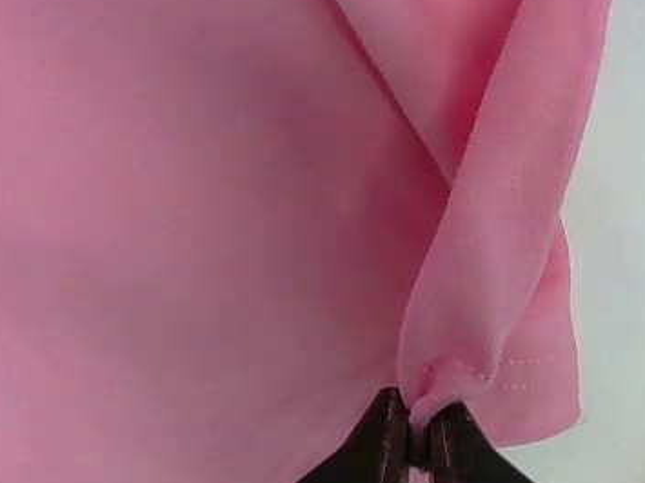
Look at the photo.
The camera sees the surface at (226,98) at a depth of 14 centimeters.
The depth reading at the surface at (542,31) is 13 centimeters.
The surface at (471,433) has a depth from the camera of 11 centimeters.
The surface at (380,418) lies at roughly 12 centimeters from the camera.
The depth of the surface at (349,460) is 10 centimeters.
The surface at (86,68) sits 13 centimeters from the camera.
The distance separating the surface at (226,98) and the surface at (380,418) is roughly 7 centimeters.
